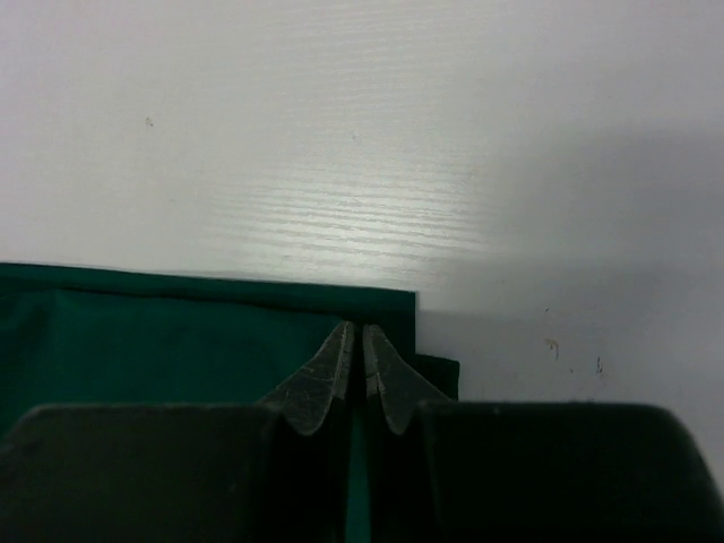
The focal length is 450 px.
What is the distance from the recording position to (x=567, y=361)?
0.152 meters

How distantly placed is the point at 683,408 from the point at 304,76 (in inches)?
6.93

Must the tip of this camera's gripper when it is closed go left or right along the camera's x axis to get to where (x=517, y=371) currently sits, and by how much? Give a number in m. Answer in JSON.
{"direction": "right", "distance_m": 0.059}

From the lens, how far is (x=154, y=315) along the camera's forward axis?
0.623 ft

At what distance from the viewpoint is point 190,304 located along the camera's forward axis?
0.185 meters

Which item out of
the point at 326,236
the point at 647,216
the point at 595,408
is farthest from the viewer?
the point at 326,236

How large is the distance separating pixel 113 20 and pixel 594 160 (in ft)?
0.668

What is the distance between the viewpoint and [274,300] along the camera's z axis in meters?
0.177

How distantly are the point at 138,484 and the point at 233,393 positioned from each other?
0.161 metres

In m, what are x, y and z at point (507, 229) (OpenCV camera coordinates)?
(0.051, -0.014, 0.154)

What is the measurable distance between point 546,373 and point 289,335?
0.096m

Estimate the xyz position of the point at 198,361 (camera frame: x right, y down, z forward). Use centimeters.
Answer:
(-6.7, 3.8, 18.6)

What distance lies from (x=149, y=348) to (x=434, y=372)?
122 mm

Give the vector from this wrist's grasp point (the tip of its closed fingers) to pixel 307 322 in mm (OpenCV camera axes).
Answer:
(-17, 2, 24)

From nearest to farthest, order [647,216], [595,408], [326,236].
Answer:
[595,408], [647,216], [326,236]

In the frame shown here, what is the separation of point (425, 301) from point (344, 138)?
68mm

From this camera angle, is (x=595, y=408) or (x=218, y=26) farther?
(x=218, y=26)

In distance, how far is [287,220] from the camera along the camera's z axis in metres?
0.176

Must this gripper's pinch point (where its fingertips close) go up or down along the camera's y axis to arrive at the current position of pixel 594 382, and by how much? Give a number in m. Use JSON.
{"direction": "down", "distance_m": 0.020}

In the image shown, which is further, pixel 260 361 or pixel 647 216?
pixel 260 361

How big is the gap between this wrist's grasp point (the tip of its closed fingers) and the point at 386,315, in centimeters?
2.1

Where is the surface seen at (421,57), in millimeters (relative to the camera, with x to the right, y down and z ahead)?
(22, -76, 157)

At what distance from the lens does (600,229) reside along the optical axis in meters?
0.146

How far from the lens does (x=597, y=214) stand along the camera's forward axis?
14.6 centimetres

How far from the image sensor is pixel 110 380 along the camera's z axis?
197 mm

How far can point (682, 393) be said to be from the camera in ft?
0.470

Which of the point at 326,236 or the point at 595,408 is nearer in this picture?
the point at 595,408
